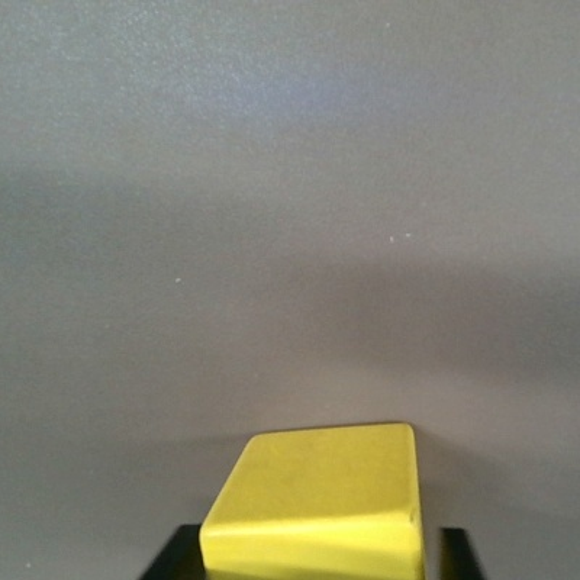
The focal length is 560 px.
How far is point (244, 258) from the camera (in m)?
0.15
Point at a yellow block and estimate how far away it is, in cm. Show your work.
Position in the image: (312, 540)
Edges: (208, 569), (422, 555)
Size in the image = sqrt((422 - 208)^2 + (569 - 555)^2) = 214 px
Real size: about 4.9 cm
Distance from the camera = focal length * real size / size in the image = 560 * 4.9 / 214 = 12.8 cm
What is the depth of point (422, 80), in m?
0.14
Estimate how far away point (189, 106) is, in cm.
14.4
